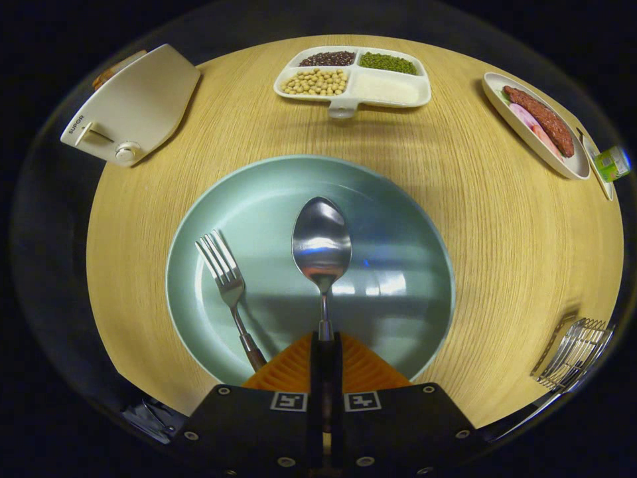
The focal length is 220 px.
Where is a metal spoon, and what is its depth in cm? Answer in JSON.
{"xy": [320, 233], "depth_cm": 14.5}
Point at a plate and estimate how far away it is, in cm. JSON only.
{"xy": [391, 303], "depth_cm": 14.5}
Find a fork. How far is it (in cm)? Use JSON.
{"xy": [211, 246], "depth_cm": 15.6}
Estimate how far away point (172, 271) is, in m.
0.138
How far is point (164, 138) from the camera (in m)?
0.178
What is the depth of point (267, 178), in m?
0.147
